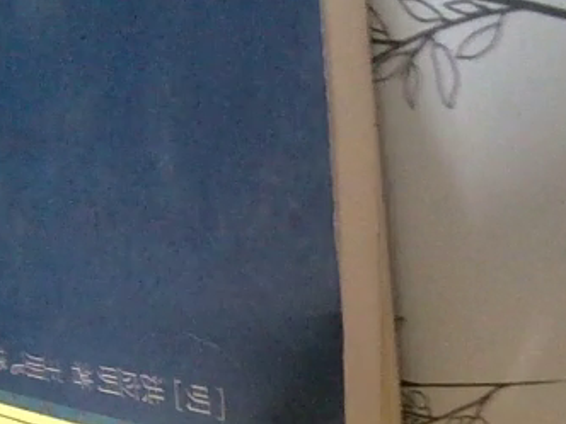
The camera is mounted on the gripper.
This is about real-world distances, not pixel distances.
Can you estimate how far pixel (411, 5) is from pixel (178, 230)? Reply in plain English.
Around 3.9 cm.

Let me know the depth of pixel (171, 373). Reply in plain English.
Close to 9.2 cm.

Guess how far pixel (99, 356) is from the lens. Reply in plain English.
Approximately 10.0 cm.

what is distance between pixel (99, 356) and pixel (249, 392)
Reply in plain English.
approx 2.9 cm

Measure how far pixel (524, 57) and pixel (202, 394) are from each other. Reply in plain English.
It comes to 5.7 cm.

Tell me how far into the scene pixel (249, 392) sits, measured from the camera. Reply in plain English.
I'd estimate 8.3 cm.

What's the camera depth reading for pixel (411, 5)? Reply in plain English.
7.8 cm or so.

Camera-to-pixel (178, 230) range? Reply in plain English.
8.7 cm from the camera.

